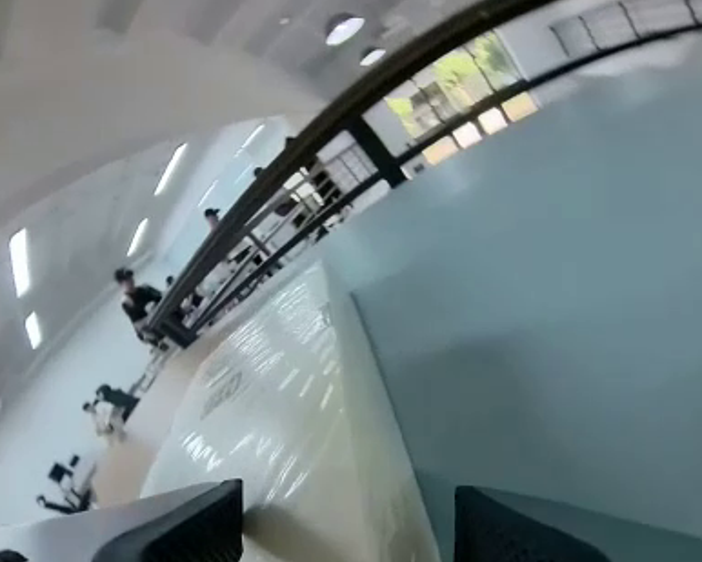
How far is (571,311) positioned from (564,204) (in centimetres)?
13.5

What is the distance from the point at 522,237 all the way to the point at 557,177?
0.374 ft

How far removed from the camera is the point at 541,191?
0.260 metres

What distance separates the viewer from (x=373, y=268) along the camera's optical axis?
1.244ft

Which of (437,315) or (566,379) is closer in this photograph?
(566,379)

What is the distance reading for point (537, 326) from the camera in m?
0.147

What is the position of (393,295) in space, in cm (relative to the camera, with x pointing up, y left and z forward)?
(-1.4, -4.4, 28.5)

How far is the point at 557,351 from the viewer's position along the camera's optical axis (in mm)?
125

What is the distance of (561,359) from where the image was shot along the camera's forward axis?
120 mm

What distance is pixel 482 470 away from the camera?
0.101 m

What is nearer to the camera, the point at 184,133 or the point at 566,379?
the point at 566,379

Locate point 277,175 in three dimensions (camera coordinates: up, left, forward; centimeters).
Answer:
(30.8, 20.7, 78.5)

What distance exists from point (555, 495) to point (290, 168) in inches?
33.38

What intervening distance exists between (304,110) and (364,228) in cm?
567.4

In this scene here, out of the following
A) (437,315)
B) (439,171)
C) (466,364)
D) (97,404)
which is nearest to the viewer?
(466,364)

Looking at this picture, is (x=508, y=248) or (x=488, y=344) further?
(x=508, y=248)

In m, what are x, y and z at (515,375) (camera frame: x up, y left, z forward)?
(-0.048, -0.092, 0.132)

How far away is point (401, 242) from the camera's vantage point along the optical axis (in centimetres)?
38.3

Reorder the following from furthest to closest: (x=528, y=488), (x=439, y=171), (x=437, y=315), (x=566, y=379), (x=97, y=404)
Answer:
(x=97, y=404), (x=439, y=171), (x=437, y=315), (x=566, y=379), (x=528, y=488)

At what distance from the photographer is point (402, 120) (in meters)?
6.300

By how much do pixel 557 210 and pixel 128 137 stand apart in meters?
2.486

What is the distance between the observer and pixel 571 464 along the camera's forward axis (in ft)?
0.255

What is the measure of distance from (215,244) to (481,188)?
2.963ft
